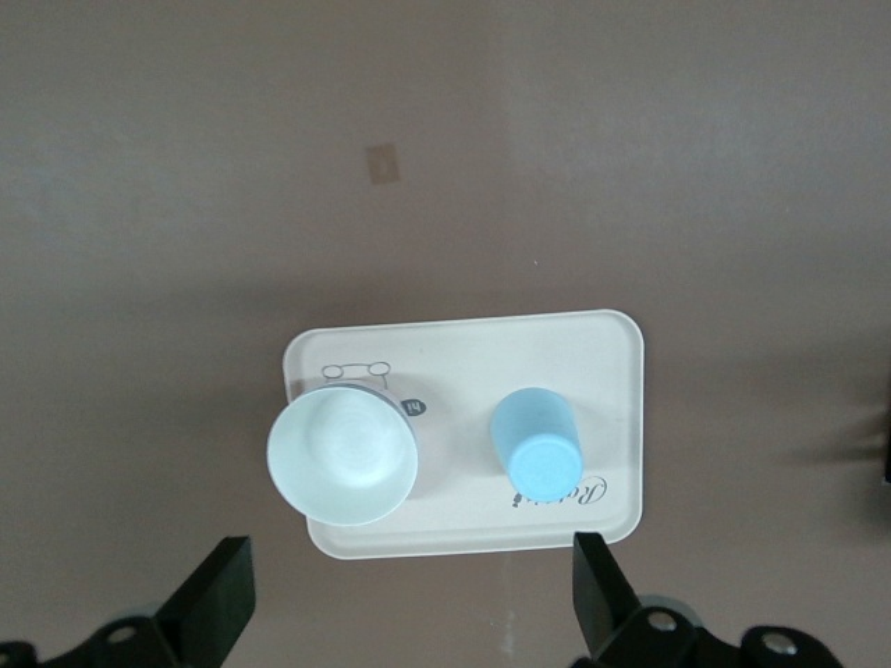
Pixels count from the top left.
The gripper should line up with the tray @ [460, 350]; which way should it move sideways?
Right
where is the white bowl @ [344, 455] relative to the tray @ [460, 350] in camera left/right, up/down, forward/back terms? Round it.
10 cm to the left, 9 cm down and 0 cm forward
